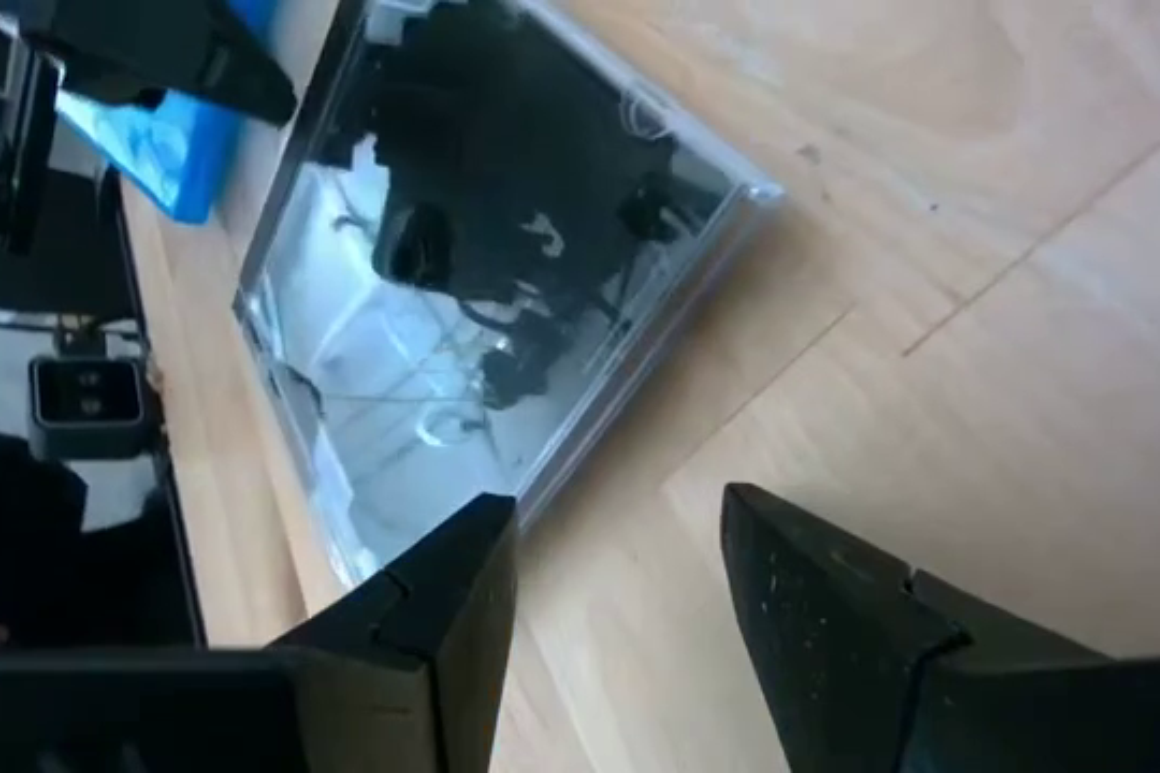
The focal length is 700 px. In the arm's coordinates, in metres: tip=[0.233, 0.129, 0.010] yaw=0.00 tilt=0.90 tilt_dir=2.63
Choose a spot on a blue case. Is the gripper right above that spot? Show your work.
Blue case: at (168, 147)
Going straight down, the gripper lands at: (701, 499)
Error right in the image ≈ -0.243 m
Error up in the image ≈ 0.124 m
Image right, in the arm's axes = (cos(yaw), sin(yaw)) = (cos(0.00), sin(0.00)) = (1.000, 0.000)
Image up, in the arm's axes = (-sin(yaw), cos(yaw)) = (0.000, 1.000)
Move = error right × image right + error up × image up = -0.243 × (1.000, 0.000) + 0.124 × (0.000, 1.000) = (-0.243, 0.124) m
Goal = tip + move = (0.233, 0.129) + (-0.243, 0.124) = (-0.010, 0.253) m
Length of the move = √((-0.243)² + 0.124²) = 0.273 m
Lined up (within 0.02 m)? 0.273 ≥ 0.02, so no
